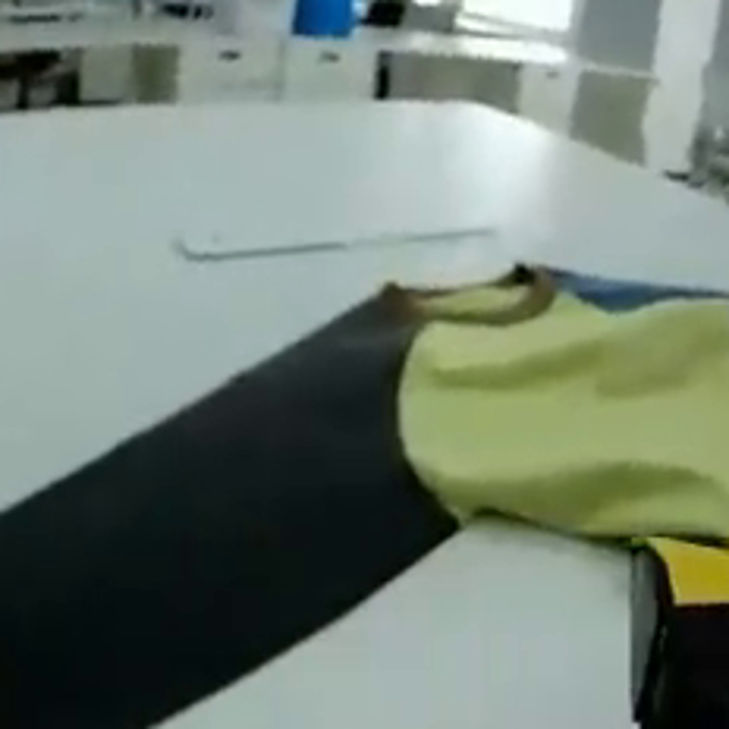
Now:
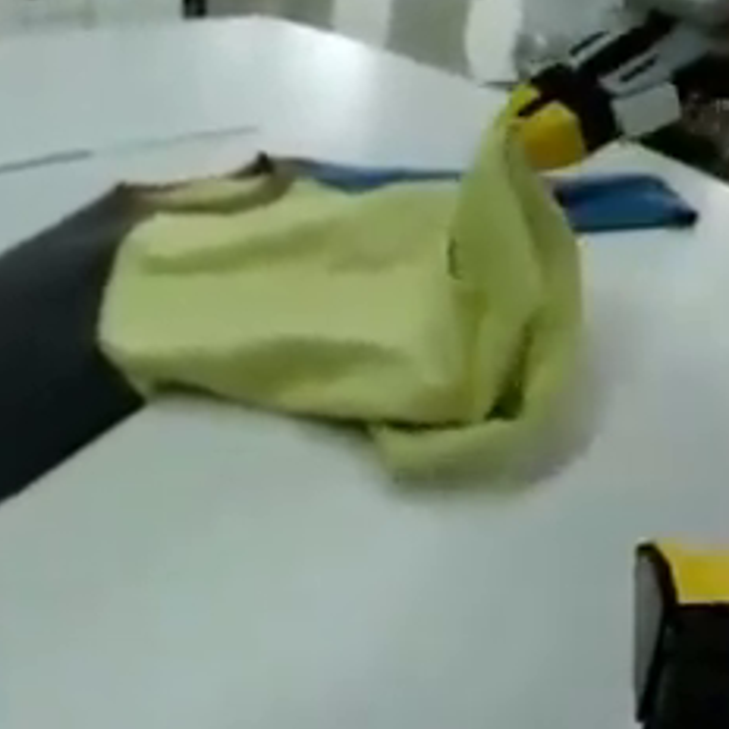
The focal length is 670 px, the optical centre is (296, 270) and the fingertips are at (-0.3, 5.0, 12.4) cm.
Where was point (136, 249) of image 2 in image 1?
[423, 360]
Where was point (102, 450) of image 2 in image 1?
[418, 577]
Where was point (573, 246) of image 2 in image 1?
out of view
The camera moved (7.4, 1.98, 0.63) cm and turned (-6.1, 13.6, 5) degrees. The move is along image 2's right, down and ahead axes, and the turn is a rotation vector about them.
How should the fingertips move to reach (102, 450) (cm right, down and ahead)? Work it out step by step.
Same point in image 1: (418, 577)
Lens distortion: too large to triangulate
Estimated depth ≈ 24.5 cm
Right of the camera ≈ -7.5 cm
Down from the camera ≈ 7.0 cm
From the fingertips = (right, down, depth) − fingertips = (-7.5, 7.0, 24.5) − (-0.3, 5.0, 12.4) = (-7.2, 2.0, 12.1) cm
Would the fingertips close on that exact spot? no
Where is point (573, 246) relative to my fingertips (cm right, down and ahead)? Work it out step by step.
Same point in image 1: out of view, so can't triangulate
Estimated depth ≈ 28.4 cm
Right of the camera ≈ 12.5 cm
Down from the camera ≈ -1.1 cm
From the fingertips = (right, down, depth) − fingertips = (12.5, -1.1, 28.4) − (-0.3, 5.0, 12.4) = (12.8, -6.1, 16.0) cm
Would the fingertips close on that exact spot? no
